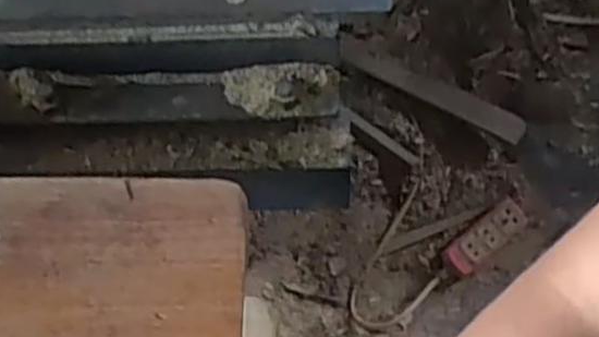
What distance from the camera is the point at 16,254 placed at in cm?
48.8

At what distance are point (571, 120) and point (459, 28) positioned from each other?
25.8 centimetres

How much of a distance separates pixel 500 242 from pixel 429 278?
128 millimetres

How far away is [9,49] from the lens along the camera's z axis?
26.76 inches

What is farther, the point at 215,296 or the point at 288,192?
the point at 288,192

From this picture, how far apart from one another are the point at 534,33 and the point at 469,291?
1.777 ft

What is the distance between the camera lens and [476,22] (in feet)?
5.215

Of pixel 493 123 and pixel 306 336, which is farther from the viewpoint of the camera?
pixel 493 123

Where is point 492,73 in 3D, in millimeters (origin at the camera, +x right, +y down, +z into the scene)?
(348, -170, 1574)

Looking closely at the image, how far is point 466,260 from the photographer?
53.51 inches

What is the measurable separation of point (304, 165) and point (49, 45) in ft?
0.718

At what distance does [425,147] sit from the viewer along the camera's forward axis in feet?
4.854

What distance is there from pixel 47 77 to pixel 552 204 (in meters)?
0.991

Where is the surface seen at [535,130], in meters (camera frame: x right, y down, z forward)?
(0.412, -0.066, 1.524)

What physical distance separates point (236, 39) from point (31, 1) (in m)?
0.164

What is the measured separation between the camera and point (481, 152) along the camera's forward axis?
1486 millimetres

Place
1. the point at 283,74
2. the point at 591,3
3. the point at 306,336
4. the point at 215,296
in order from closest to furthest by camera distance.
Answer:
the point at 215,296, the point at 283,74, the point at 306,336, the point at 591,3

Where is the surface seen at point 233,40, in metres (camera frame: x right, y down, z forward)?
(-0.051, -0.098, 0.673)

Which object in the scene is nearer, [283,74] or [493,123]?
[283,74]

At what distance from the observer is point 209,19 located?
2.194 feet

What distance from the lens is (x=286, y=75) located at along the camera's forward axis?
2.254 feet

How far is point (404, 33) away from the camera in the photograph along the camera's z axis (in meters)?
1.560

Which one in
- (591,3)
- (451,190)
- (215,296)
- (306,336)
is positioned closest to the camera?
(215,296)
